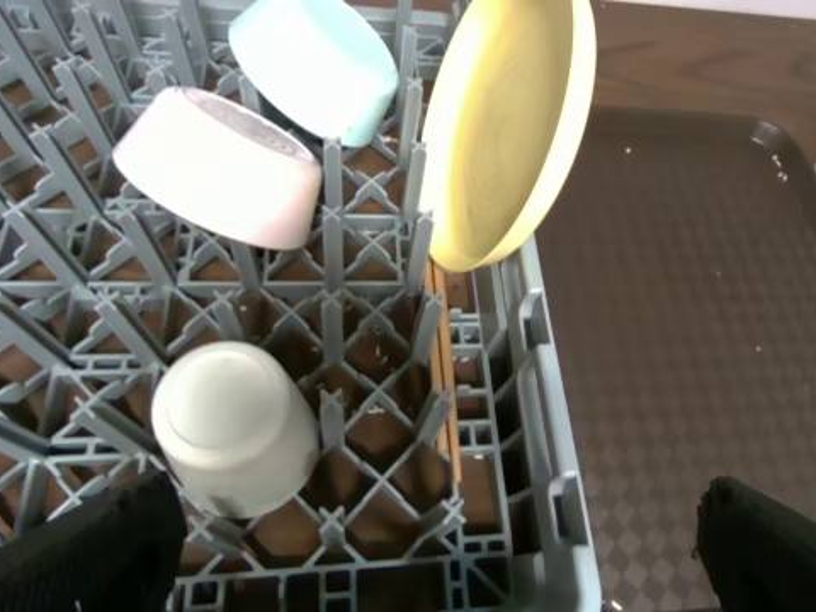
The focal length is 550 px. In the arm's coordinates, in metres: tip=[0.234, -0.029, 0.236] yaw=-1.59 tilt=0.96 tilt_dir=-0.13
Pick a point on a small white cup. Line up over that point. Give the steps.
Small white cup: pixel (235, 422)
Going straight down, the gripper lands at: (370, 572)
Error right in the picture ≈ -0.064 m
Error up in the picture ≈ 0.052 m
Picture right, in the arm's axes = (cos(yaw), sin(yaw)) = (cos(-1.59), sin(-1.59)) = (-0.019, -1.000)
Picture up, in the arm's axes = (-sin(yaw), cos(yaw)) = (1.000, -0.019)
Move = error right · picture right + error up · picture up = -0.064 · (-0.019, -1.000) + 0.052 · (1.000, -0.019) = (0.053, 0.063) m
Goal = tip + move = (0.234, -0.029) + (0.053, 0.063) = (0.287, 0.034) m
Distance to move = √(0.053² + 0.063²) = 0.082 m
Lined up before moving (within 0.02 m)? 0.082 ≥ 0.02, so no
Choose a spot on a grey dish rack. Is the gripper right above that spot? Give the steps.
Grey dish rack: pixel (65, 286)
Going straight down, the gripper lands at: (370, 572)
Error right in the picture ≈ -0.198 m
Error up in the picture ≈ 0.156 m
Picture right, in the arm's axes = (cos(yaw), sin(yaw)) = (cos(-1.59), sin(-1.59)) = (-0.019, -1.000)
Picture up, in the arm's axes = (-sin(yaw), cos(yaw)) = (1.000, -0.019)
Move = error right · picture right + error up · picture up = -0.198 · (-0.019, -1.000) + 0.156 · (1.000, -0.019) = (0.160, 0.195) m
Goal = tip + move = (0.234, -0.029) + (0.160, 0.195) = (0.394, 0.166) m
Distance to move = √(0.160² + 0.195²) = 0.252 m
Lined up (within 0.02 m)? 0.252 ≥ 0.02, so no
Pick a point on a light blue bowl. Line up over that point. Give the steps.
Light blue bowl: pixel (313, 56)
Going straight down, the gripper lands at: (370, 572)
Error right in the picture ≈ -0.058 m
Error up in the picture ≈ 0.283 m
Picture right, in the arm's axes = (cos(yaw), sin(yaw)) = (cos(-1.59), sin(-1.59)) = (-0.019, -1.000)
Picture up, in the arm's axes = (-sin(yaw), cos(yaw)) = (1.000, -0.019)
Move = error right · picture right + error up · picture up = -0.058 · (-0.019, -1.000) + 0.283 · (1.000, -0.019) = (0.284, 0.053) m
Goal = tip + move = (0.234, -0.029) + (0.284, 0.053) = (0.518, 0.024) m
Distance to move = √(0.284² + 0.053²) = 0.289 m
Lined up before moving (within 0.02 m)? 0.289 ≥ 0.02, so no
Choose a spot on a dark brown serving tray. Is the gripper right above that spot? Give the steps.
Dark brown serving tray: pixel (740, 374)
Going straight down, the gripper lands at: (370, 572)
Error right in the picture ≈ 0.261 m
Error up in the picture ≈ 0.134 m
Picture right, in the arm's axes = (cos(yaw), sin(yaw)) = (cos(-1.59), sin(-1.59)) = (-0.019, -1.000)
Picture up, in the arm's axes = (-sin(yaw), cos(yaw)) = (1.000, -0.019)
Move = error right · picture right + error up · picture up = 0.261 · (-0.019, -1.000) + 0.134 · (1.000, -0.019) = (0.129, -0.264) m
Goal = tip + move = (0.234, -0.029) + (0.129, -0.264) = (0.363, -0.293) m
Distance to move = √(0.129² + (-0.264)²) = 0.294 m
Lined up (within 0.02 m)? 0.294 ≥ 0.02, so no
